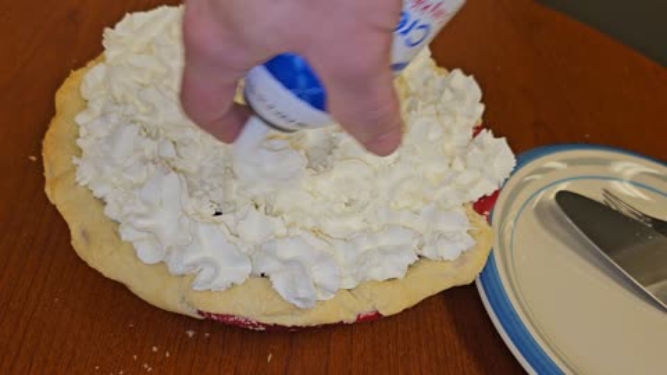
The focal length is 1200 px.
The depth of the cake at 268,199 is 0.645 m.
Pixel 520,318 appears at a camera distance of 0.664 m.
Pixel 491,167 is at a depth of 0.703 m.
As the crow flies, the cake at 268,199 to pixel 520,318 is 0.154 m.
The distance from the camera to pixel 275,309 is 0.627 m.
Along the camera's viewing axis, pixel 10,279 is 0.655 m out.
